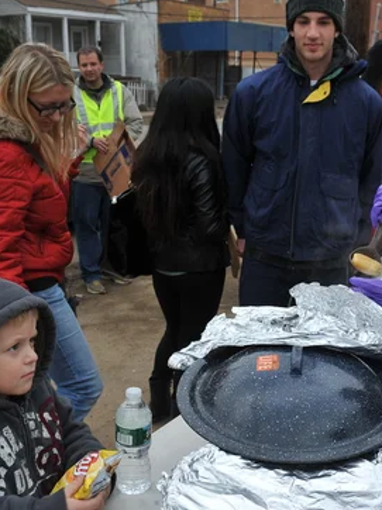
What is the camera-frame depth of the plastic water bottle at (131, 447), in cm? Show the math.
Edges: (133, 386), (133, 495)
Physical size parallel to the image plane: about 28.4 cm
Apparent size = 495 - 386 = 109 px
Focal length: about 630 px
Distance from the camera = focal length * physical size / apparent size = 630 * 28.4 / 109 = 164.1 cm
